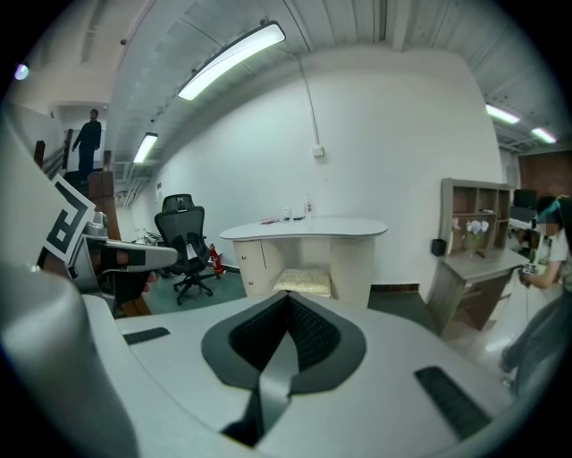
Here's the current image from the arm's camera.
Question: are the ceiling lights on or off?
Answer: they're on

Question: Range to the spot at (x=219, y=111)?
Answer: 135.8 centimetres

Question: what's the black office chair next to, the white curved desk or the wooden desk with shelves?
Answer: the white curved desk

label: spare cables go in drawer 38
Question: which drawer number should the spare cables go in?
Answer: drawer 38

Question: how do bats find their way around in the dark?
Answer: many bats make high-pitched calls and listen for the echoes.

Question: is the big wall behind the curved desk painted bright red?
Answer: no, it's white

